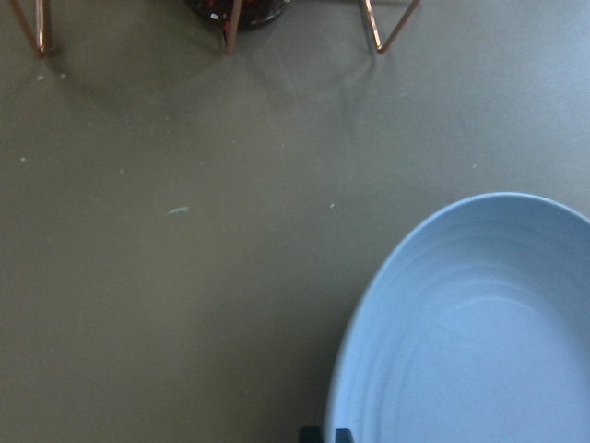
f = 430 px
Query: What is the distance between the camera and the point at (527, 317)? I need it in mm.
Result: 226mm
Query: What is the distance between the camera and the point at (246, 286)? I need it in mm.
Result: 205mm
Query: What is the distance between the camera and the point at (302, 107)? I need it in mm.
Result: 235mm
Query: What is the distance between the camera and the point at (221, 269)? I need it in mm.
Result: 204mm
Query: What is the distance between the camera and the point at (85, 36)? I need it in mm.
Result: 212mm
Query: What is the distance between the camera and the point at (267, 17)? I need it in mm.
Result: 221mm
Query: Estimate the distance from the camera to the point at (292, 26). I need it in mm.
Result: 246mm
